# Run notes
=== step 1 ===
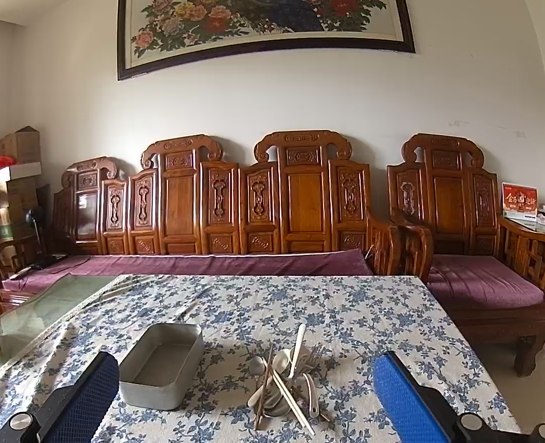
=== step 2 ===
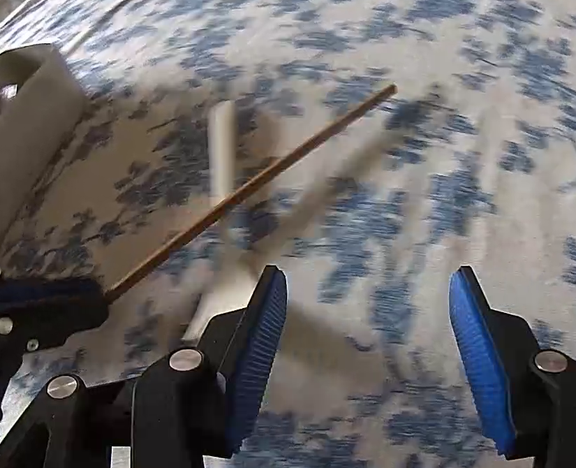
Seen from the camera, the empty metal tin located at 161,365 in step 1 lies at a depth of 1.8 ft.
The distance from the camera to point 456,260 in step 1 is 4.5 ft.
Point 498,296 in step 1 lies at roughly 3.2 ft from the camera.
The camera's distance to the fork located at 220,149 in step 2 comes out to 0.7 ft.
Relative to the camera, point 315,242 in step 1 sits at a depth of 5.4 ft.
